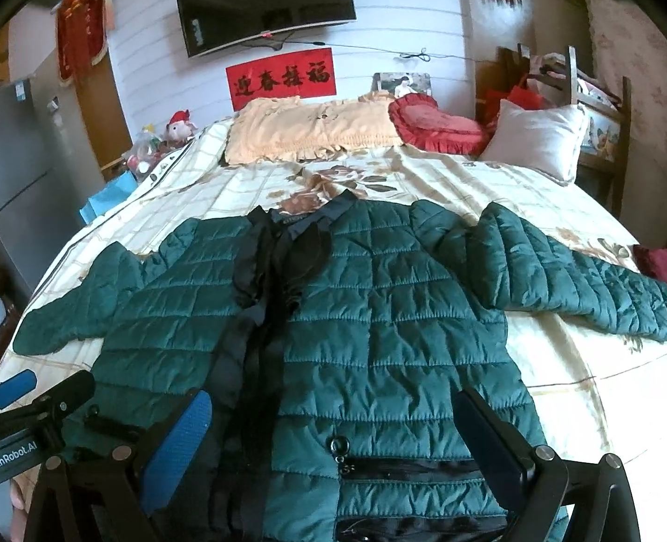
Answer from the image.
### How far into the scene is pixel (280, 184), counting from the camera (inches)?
I'd say 24.7 in.

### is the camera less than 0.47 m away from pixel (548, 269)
yes

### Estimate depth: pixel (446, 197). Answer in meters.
The camera is 0.459 m from pixel (446, 197).

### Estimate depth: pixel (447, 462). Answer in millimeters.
141 mm or so.

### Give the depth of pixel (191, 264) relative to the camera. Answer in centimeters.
Depth: 35.0 cm.

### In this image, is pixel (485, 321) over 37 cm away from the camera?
no

